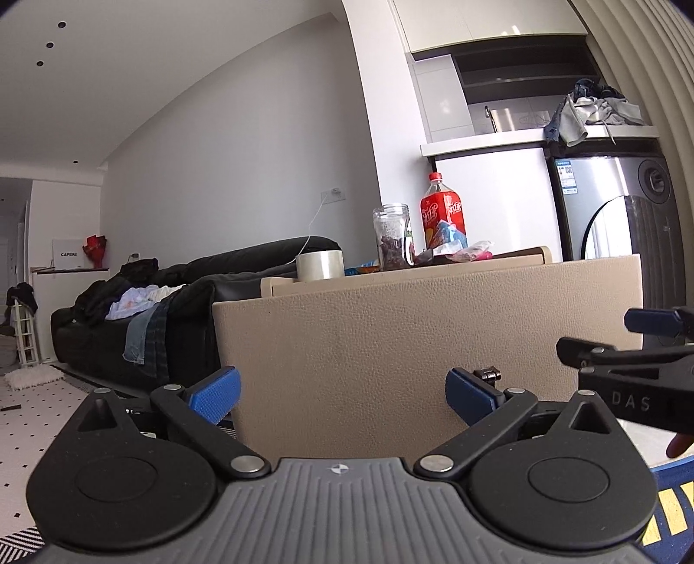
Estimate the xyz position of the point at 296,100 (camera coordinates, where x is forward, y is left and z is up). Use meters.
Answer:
(2.044, 0.336, 1.382)

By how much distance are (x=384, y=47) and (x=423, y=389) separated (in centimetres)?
173.2

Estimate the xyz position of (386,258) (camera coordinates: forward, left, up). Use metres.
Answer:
(0.488, -0.067, 0.049)

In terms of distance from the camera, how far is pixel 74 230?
3147 mm

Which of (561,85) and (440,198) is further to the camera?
(561,85)

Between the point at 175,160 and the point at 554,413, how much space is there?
3277mm

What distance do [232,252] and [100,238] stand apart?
2847mm

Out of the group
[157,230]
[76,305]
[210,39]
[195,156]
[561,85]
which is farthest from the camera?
[157,230]

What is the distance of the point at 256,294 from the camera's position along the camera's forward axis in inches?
43.52

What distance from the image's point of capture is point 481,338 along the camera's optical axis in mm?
230

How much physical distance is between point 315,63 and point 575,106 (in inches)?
71.02

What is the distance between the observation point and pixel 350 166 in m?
1.944

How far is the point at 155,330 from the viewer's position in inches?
45.49

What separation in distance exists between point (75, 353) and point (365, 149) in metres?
2.476

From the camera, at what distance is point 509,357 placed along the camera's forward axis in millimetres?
229

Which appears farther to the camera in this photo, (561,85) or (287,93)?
(287,93)

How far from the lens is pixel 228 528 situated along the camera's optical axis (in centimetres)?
3.9

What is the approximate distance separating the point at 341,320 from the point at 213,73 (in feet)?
10.353

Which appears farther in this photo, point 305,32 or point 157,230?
point 157,230

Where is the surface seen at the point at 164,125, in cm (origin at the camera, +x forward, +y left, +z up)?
(267.5, 184.8, 171.4)

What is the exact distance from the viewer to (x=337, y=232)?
2022mm

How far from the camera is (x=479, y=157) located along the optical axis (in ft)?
3.642

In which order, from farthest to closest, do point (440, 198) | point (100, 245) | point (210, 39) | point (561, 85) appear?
point (100, 245)
point (210, 39)
point (561, 85)
point (440, 198)
